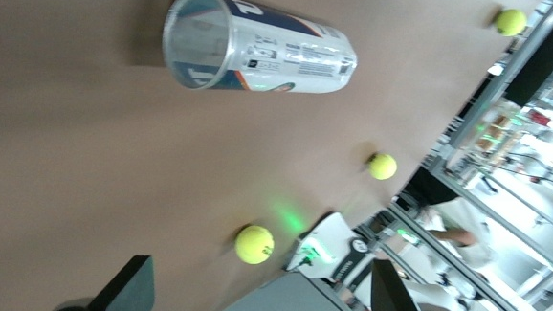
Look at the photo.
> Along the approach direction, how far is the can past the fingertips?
14.9 centimetres
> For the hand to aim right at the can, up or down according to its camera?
up
